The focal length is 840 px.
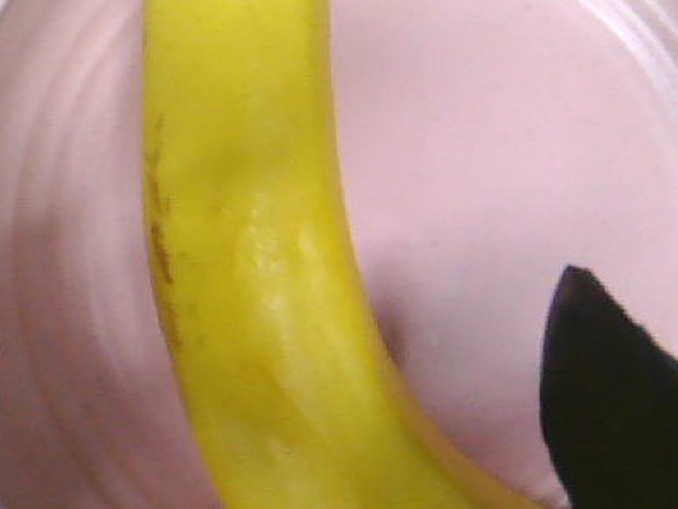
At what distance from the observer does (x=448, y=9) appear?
0.199m

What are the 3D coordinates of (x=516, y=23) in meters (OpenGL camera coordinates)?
(0.043, 0.056, -0.202)

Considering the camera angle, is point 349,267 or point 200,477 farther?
point 200,477

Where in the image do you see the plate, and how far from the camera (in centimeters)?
[632,140], 20.5 centimeters

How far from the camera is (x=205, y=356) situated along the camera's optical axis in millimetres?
141

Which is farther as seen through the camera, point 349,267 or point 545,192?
point 545,192

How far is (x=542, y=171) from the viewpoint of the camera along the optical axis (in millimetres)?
202

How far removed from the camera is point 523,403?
196 mm

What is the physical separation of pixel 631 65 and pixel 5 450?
16.2 centimetres

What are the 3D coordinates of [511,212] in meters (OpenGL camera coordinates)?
(0.041, 0.010, -0.200)

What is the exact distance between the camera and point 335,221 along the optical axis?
148 mm

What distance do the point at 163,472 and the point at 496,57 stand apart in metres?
0.120

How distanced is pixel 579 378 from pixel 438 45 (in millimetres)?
117

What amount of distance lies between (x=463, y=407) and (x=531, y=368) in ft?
0.062

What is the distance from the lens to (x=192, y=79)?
0.147 metres

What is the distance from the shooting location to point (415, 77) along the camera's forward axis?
197 mm

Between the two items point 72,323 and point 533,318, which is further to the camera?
point 533,318

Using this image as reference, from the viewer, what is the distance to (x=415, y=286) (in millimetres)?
194
